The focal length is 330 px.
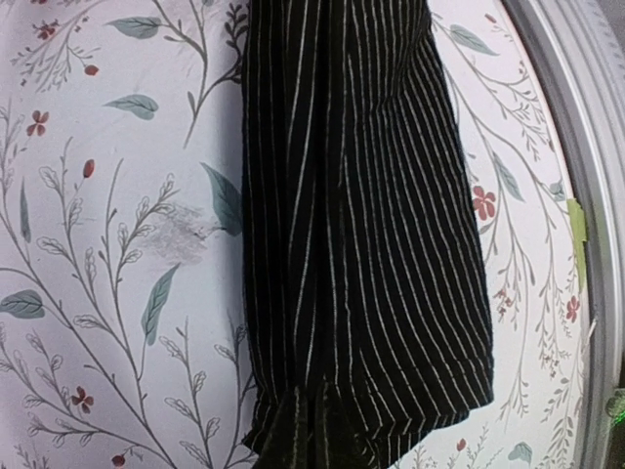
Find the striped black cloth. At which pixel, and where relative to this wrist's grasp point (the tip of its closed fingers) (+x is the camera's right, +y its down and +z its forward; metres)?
(361, 215), offset (0.018, -0.057, 0.026)

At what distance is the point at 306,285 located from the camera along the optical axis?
4.28 inches

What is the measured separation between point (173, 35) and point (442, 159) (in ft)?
0.440

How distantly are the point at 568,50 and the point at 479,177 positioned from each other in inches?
5.97

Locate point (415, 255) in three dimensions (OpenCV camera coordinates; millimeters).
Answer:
(41, 10, 126)

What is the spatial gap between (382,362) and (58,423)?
5.98 inches

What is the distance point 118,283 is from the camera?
0.117 meters

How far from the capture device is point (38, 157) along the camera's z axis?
0.376 ft

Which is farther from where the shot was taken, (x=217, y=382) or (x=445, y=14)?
(x=445, y=14)

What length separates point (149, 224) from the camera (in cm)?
12.1

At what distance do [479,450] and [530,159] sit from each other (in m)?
0.159

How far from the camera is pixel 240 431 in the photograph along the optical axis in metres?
0.120

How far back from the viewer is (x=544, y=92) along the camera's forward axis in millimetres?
179

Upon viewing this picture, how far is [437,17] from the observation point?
0.488ft

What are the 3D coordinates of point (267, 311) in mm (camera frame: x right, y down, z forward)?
(-15, 28, 113)

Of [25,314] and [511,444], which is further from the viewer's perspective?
[511,444]

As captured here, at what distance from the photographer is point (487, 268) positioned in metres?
0.141
